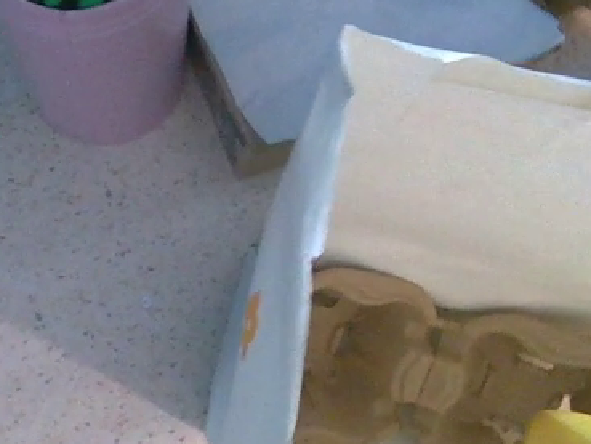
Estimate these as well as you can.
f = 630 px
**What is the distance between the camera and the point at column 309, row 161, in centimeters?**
The point at column 309, row 161 sits about 15.0 cm away.

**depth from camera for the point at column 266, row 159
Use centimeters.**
The depth is 37.5 cm.

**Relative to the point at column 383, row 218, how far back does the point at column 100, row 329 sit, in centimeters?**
The gap is 9.1 cm.

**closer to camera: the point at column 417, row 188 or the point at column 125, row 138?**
The point at column 417, row 188 sits closer.

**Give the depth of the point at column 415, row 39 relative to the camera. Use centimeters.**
40.4 cm from the camera.

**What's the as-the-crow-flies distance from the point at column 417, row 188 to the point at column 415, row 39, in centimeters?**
roughly 20.3 cm

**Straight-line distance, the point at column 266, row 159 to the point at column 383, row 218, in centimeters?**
roughly 12.4 cm

